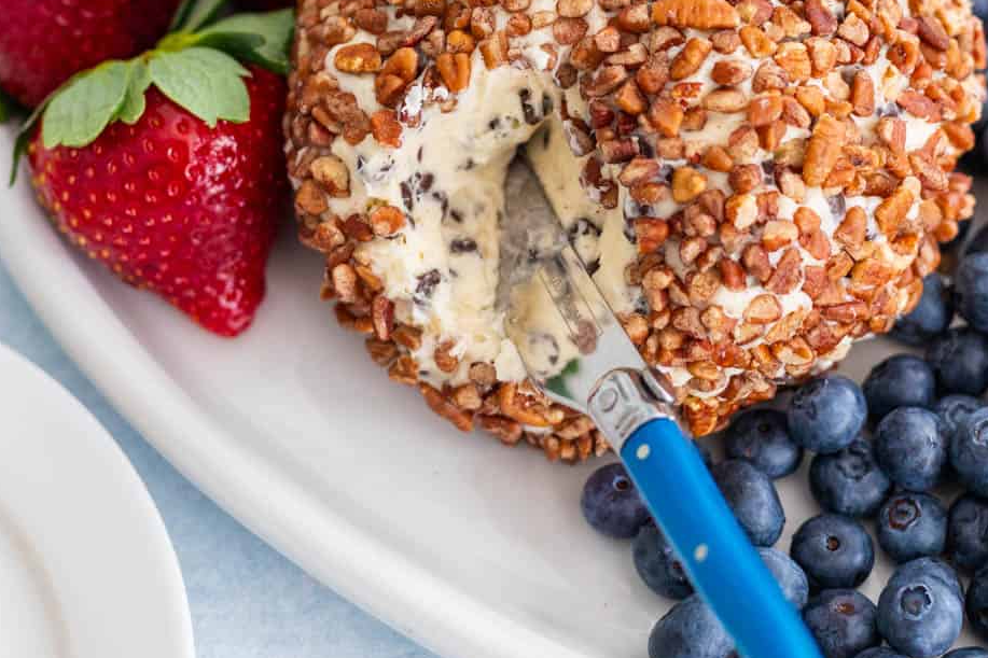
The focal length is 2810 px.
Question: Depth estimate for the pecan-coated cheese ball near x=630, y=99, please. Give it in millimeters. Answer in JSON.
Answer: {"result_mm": 424}

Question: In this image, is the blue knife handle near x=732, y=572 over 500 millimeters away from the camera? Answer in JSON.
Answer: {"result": false}

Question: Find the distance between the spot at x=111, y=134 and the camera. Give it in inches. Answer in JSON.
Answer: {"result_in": 17.8}

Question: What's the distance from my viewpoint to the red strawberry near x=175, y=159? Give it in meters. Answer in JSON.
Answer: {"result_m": 0.450}

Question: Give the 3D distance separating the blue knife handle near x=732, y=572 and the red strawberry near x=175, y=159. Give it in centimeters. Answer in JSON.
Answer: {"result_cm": 11.5}

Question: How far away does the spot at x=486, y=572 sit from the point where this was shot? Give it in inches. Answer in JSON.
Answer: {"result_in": 17.4}

